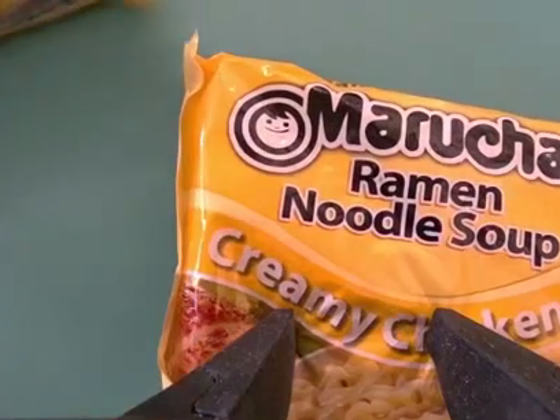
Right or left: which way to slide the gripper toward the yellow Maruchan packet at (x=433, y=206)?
right

